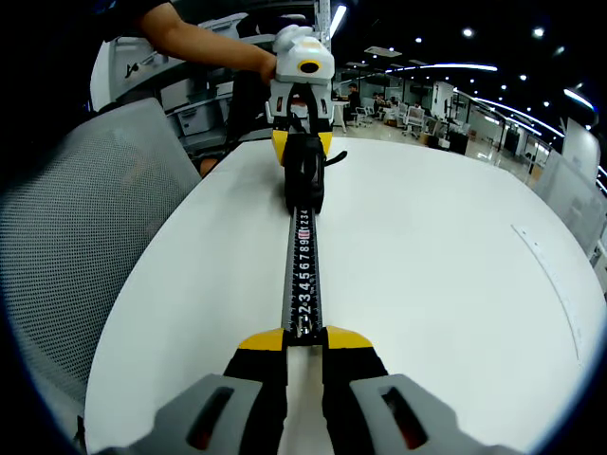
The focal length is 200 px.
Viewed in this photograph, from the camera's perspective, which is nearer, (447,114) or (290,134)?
(290,134)

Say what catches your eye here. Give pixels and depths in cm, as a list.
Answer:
- case [303, 171]: 21.3 cm
- blade [303, 275]: 15.4 cm

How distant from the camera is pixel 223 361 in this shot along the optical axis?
109mm

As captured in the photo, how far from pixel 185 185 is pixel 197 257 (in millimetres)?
203

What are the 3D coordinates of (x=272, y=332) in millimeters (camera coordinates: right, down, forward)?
(-18, 51, 96)

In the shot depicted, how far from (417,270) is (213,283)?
189 mm

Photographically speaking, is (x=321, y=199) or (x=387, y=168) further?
(x=387, y=168)

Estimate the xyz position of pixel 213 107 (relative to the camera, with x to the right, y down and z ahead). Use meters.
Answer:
(-0.660, -0.902, 1.102)

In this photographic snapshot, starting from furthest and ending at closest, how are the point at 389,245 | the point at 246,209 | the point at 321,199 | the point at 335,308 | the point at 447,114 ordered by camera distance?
the point at 447,114
the point at 246,209
the point at 321,199
the point at 389,245
the point at 335,308

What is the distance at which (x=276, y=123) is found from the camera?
0.238 meters

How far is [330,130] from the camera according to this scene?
10.10 inches

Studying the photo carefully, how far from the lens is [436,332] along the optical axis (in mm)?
119

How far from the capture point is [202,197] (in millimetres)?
285

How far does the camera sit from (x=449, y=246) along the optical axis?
191 mm

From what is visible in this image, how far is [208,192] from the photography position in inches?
11.71

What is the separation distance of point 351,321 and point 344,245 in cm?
8.3

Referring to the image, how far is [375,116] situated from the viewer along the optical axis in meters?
4.535

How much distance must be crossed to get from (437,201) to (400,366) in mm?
264
